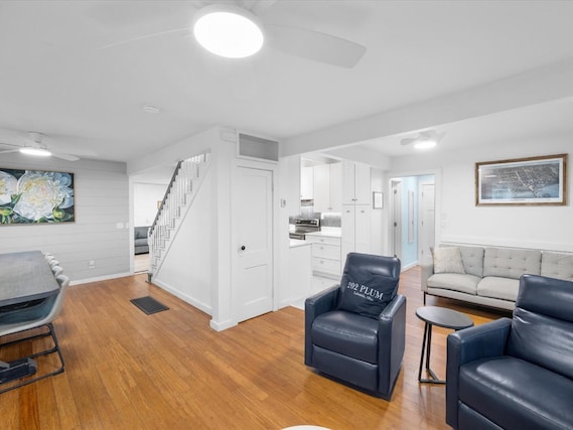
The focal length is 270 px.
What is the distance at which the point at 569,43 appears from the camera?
168 cm

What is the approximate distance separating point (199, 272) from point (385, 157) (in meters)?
4.08

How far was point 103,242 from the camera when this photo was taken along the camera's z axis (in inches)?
214

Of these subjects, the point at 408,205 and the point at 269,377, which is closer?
the point at 269,377

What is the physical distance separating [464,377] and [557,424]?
0.42m

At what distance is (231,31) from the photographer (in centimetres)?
109

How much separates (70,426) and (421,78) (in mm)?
3577

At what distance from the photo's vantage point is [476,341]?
1.81m

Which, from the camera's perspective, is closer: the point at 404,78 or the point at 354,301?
the point at 404,78

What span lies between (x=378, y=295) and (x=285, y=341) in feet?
3.92

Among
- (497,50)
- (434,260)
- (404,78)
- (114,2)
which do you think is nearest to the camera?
(114,2)

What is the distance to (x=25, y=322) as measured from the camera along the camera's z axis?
7.75ft

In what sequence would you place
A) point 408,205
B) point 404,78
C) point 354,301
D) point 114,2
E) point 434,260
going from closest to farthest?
point 114,2
point 404,78
point 354,301
point 434,260
point 408,205

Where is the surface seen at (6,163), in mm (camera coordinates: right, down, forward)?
(-4696, -861, 4399)

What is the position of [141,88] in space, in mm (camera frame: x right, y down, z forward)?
(-1207, -1056, 2197)

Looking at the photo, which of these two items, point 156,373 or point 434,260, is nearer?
point 156,373

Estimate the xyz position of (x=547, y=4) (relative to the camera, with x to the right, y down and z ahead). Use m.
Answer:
(1.31, -1.06, 1.35)

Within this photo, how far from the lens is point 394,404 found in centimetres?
201

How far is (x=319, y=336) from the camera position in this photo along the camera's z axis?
227 centimetres

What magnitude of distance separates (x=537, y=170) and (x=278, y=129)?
3.86 m

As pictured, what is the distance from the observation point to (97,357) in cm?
265

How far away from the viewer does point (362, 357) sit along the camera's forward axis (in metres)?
2.08

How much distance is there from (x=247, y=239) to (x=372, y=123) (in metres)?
2.06
